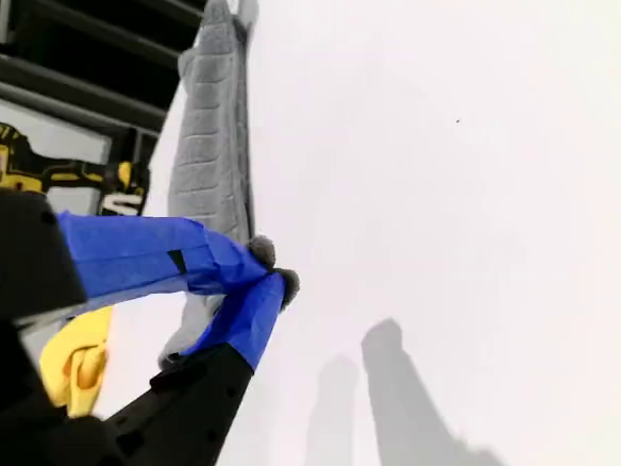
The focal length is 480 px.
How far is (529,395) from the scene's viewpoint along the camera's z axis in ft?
0.346

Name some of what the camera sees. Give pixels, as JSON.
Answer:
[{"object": "towel", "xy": [214, 134]}]

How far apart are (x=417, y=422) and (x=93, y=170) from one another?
57.8cm

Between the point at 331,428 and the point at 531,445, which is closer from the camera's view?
the point at 531,445

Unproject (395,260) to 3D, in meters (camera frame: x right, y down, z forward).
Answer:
(0.027, 0.009, 0.154)

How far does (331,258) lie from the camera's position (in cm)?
18.6

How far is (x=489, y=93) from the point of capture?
137 mm

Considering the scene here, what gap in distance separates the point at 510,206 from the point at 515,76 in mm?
38

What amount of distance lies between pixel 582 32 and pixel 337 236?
103mm

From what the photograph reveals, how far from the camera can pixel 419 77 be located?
0.166m

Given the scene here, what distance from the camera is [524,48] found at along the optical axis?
0.130 meters

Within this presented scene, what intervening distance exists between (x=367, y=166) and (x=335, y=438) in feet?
0.315

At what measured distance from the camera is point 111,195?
564mm

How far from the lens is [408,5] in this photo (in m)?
0.185

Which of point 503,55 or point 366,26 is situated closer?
point 503,55

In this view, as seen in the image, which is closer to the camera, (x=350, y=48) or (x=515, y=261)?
(x=515, y=261)

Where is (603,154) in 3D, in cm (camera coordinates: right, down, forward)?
(6.4, -1.7, 10.4)

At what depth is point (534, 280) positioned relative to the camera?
0.111 meters
